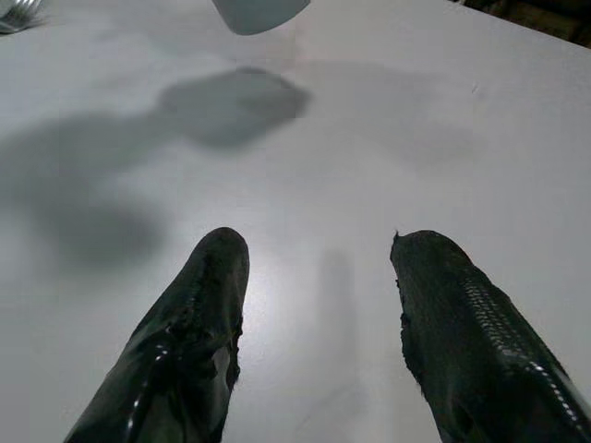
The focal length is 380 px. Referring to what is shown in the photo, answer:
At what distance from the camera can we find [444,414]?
66 millimetres

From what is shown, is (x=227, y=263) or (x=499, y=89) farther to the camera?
(x=499, y=89)

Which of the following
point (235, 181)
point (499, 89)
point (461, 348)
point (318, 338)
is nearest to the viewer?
point (461, 348)

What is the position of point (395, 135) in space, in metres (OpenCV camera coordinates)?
(0.070, -0.058, 0.260)

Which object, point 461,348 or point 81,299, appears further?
point 81,299

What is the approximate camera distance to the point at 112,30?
0.323m

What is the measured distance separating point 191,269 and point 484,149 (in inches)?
9.78

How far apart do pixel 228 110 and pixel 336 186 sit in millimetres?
100

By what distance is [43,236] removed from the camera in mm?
179

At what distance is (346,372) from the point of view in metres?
0.146

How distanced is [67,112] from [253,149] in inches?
4.92

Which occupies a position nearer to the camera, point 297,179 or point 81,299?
point 81,299

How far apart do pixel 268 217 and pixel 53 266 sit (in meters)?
0.101

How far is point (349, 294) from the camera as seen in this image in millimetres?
169

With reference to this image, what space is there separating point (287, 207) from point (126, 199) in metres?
0.085

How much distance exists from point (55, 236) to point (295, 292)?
0.117 metres

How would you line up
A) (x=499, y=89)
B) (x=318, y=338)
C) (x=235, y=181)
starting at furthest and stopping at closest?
(x=499, y=89) → (x=235, y=181) → (x=318, y=338)

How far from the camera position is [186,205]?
19.8cm

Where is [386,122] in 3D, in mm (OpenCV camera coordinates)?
(66, -69, 270)

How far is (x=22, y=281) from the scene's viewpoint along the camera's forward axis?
0.162 m

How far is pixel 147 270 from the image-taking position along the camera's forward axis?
0.169m

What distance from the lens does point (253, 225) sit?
19.3cm

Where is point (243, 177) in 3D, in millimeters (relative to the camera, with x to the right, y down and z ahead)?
(-29, -23, 216)
